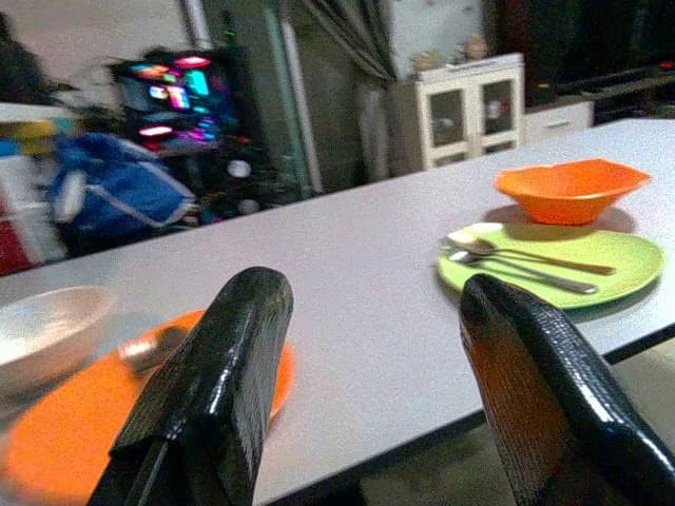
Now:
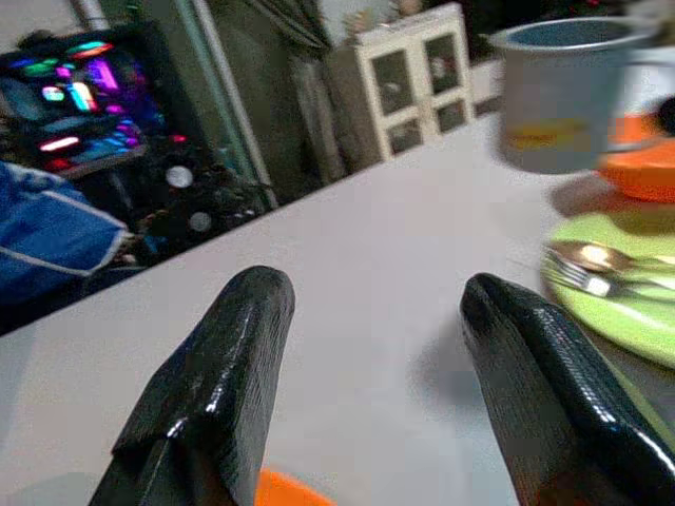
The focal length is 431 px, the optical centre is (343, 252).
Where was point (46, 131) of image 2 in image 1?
[148, 120]
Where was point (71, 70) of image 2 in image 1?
[176, 76]
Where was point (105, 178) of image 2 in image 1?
[184, 162]
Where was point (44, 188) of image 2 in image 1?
[142, 160]
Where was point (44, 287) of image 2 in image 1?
[130, 228]
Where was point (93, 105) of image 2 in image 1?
[186, 105]
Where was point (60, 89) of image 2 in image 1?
[165, 90]
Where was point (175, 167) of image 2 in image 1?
[236, 160]
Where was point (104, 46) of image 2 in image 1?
[203, 62]
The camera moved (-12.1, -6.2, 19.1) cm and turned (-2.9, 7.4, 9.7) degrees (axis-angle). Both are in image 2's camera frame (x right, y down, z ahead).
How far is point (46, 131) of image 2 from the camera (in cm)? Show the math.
Same point in image 1: (148, 120)
Lens distortion: small
Corrected for the turn = (148, 120) rotated by (2.9, -7.4, -9.7) degrees = (49, 128)
Parallax in x = 49 - 46 = 3 px, too small to triangulate
Depth ≈ 100.5 cm
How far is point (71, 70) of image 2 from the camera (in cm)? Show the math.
Same point in image 1: (176, 76)
Lens distortion: small
Corrected for the turn = (176, 76) rotated by (2.9, -7.4, -9.7) degrees = (71, 76)
Parallax in y = 76 - 70 = 6 px, too small to triangulate
Depth ≈ 102.4 cm
